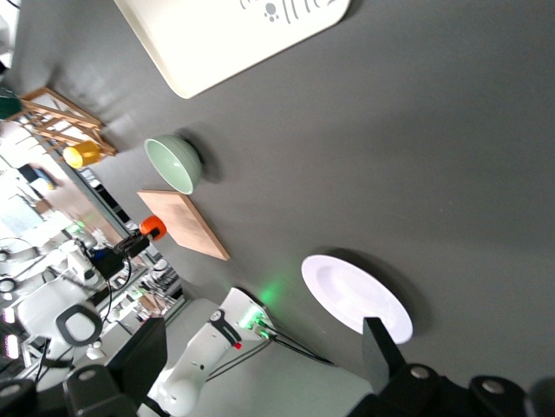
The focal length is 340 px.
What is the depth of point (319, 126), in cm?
42.2
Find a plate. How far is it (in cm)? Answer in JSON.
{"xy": [355, 298], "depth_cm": 62.9}
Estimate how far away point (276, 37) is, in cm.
37.1
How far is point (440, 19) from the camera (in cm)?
26.5
